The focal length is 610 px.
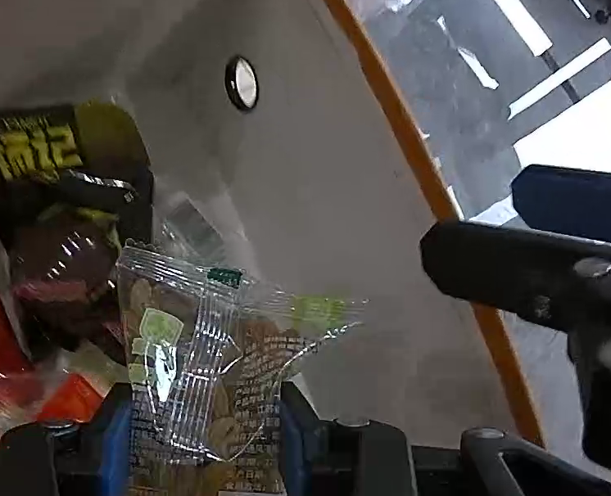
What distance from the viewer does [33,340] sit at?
0.189 meters

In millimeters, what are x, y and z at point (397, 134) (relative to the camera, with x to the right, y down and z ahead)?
(29, -35, 186)

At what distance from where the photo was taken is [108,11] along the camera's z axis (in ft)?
0.648

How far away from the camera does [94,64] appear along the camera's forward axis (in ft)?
0.740

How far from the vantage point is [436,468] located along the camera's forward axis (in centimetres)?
9.4

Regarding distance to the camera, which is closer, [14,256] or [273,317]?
[273,317]

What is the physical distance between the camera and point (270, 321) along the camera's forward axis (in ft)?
0.483

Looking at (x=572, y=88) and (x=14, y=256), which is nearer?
(x=14, y=256)

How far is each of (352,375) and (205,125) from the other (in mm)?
126

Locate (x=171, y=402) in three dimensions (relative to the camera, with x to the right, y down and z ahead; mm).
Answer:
(-29, 34, 129)

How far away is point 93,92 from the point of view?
0.244m

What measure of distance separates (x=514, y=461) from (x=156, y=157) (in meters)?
0.204

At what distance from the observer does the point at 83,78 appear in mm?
231

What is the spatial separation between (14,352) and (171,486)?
9.0 cm

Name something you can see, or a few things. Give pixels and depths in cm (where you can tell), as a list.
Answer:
- black-and-yellow packet (52, 155): 18.5 cm
- clear snack packet (207, 361)

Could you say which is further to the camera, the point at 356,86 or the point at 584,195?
the point at 356,86

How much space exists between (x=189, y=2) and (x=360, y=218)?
10.3cm

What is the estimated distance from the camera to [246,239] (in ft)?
0.865
